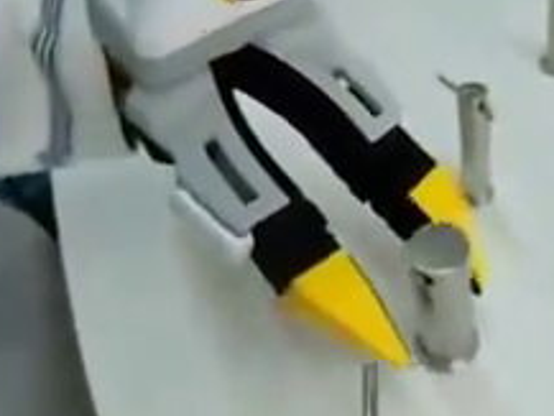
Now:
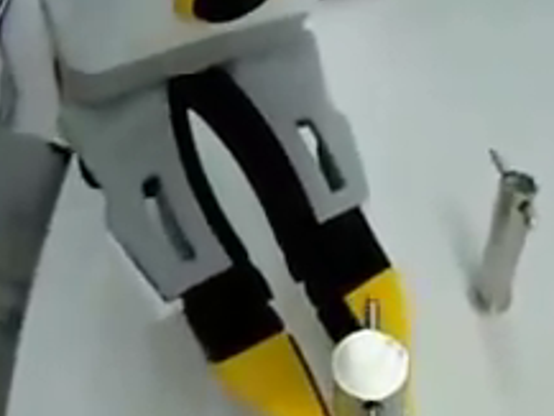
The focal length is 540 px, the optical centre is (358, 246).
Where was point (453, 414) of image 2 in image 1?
[491, 289]
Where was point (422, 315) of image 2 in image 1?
hidden
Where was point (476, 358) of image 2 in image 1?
[488, 242]
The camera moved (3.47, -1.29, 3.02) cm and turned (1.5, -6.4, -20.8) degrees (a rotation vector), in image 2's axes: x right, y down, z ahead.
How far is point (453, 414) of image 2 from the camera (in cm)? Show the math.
Same point in image 1: (491, 289)
Lens distortion: too large to triangulate
Depth ≈ 18.4 cm
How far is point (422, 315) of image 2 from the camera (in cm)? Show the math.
Same point in image 1: hidden, so can't triangulate
Depth ≈ 21.4 cm
